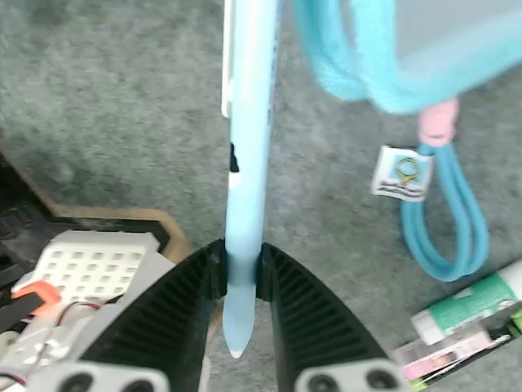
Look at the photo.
the paper tag how wide
Report lengths in mm. Leave out the unit. -> 32
Is it the blue strap or the pale blue pen that's closer to the camera? -> pale blue pen
What's the camera depth reading for the paper tag in mm? Leave out the unit. -> 202
